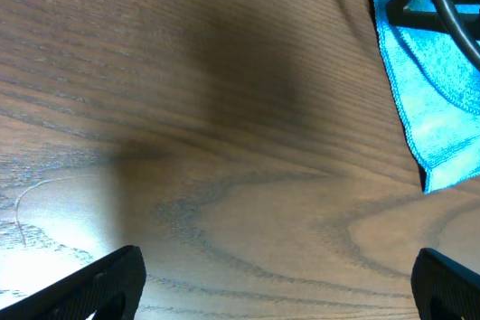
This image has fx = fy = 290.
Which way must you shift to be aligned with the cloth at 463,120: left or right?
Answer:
Right
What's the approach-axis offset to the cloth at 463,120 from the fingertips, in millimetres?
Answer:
Approx. 179 mm
